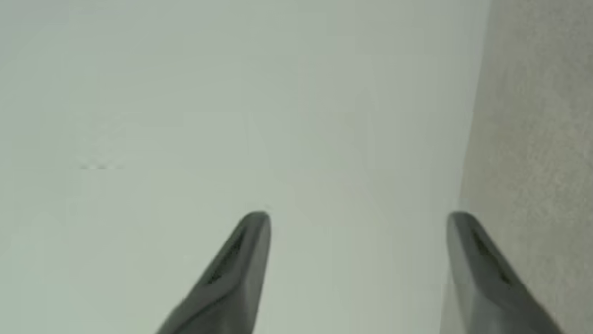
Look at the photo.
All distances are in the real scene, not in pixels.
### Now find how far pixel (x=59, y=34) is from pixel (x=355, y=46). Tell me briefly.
Best guess: 35cm.

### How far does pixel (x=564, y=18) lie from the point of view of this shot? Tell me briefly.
18cm, roughly.

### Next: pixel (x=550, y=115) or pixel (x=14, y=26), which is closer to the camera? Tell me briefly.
Pixel (x=550, y=115), it seems.

